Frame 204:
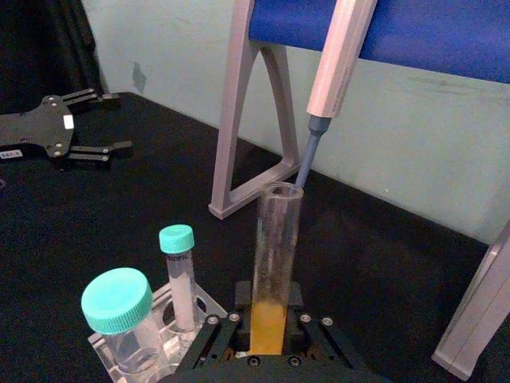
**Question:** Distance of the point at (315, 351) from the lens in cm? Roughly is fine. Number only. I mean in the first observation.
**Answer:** 12

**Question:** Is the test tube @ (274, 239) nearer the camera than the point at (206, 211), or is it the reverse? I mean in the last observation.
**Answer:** test tube @ (274, 239)

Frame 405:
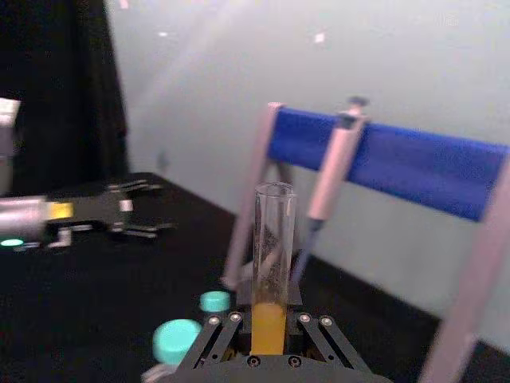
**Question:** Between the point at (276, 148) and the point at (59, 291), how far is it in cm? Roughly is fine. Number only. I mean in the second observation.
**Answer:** 37

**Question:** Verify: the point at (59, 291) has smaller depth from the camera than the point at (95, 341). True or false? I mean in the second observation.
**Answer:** false

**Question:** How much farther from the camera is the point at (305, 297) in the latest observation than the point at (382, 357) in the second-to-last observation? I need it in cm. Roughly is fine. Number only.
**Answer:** 21

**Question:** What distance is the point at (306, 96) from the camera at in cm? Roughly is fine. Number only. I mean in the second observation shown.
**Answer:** 51

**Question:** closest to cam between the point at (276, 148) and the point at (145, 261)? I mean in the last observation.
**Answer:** point at (276, 148)

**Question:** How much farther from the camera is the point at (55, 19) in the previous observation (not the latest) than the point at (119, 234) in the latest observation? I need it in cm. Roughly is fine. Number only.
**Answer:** 37

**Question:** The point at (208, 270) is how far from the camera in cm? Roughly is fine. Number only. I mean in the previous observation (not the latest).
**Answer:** 33

